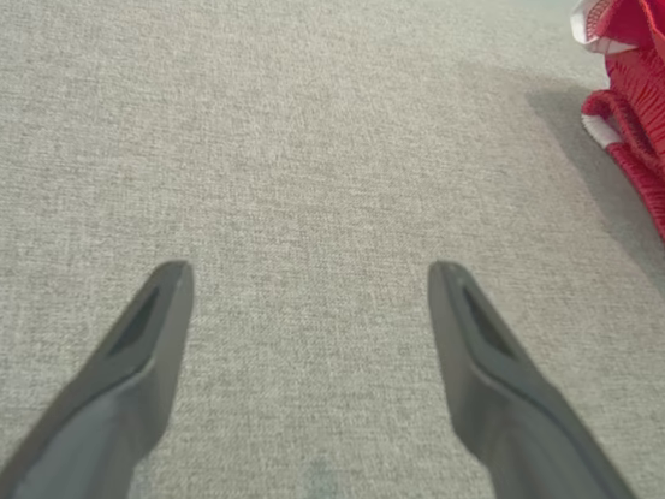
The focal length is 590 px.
**Tell me the distance between pixel 337,456 and pixel 297,350. (Unit: m) Return JSON.**
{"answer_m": 0.030}

**Tell me the distance between pixel 659,382 and pixel 256,53. (Unit: m) Return JSON.**
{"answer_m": 0.197}

**Tell me the distance between pixel 316,291 and pixel 176,453. (Unit: m) Return JSON.**
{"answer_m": 0.063}

